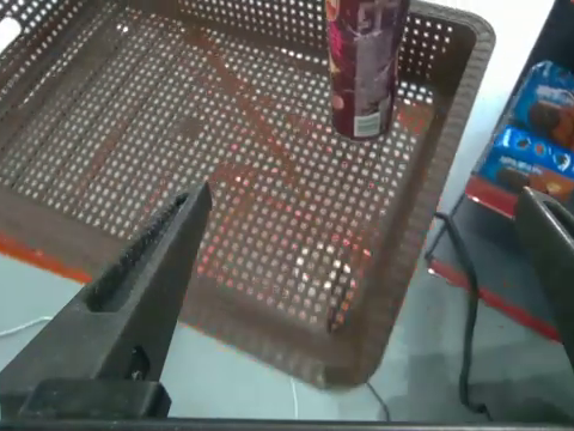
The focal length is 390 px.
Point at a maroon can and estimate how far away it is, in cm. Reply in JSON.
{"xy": [364, 22], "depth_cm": 26.5}
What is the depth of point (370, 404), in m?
1.070
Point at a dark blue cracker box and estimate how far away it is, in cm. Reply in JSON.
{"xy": [526, 162], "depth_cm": 60.6}
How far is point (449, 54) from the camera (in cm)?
39.6
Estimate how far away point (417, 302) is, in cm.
114.0
